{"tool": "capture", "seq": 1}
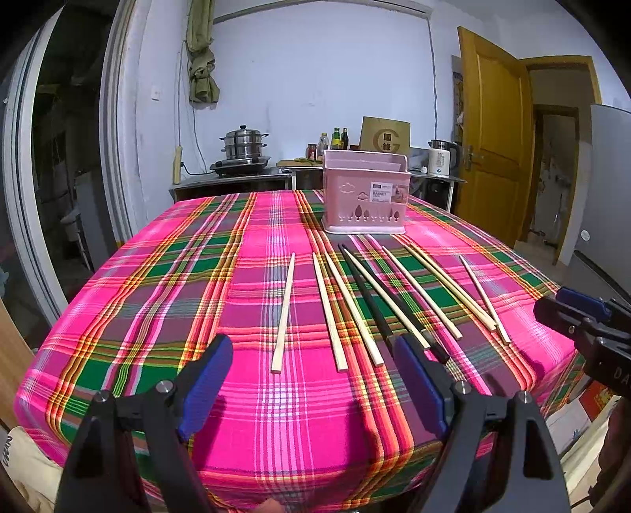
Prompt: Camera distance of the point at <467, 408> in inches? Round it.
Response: 2

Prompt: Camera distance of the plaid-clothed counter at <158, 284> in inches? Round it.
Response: 10

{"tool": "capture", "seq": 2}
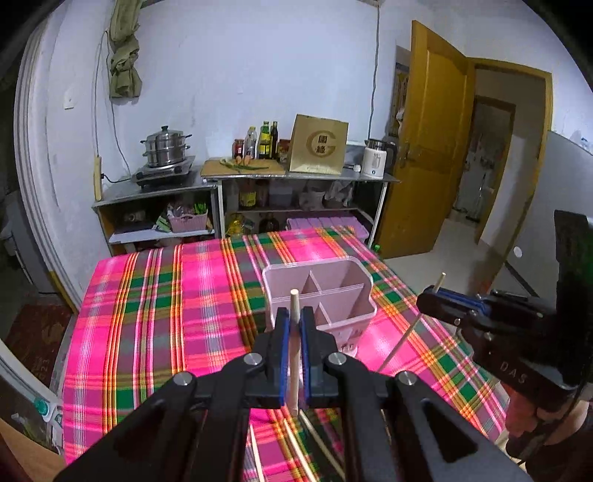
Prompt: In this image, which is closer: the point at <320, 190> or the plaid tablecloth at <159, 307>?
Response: plaid tablecloth at <159, 307>

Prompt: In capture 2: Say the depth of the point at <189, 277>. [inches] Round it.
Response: 19

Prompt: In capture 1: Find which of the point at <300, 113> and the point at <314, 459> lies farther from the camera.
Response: point at <300, 113>

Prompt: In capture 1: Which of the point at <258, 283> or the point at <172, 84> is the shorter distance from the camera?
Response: point at <258, 283>

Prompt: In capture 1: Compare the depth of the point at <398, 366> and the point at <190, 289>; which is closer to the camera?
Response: point at <398, 366>

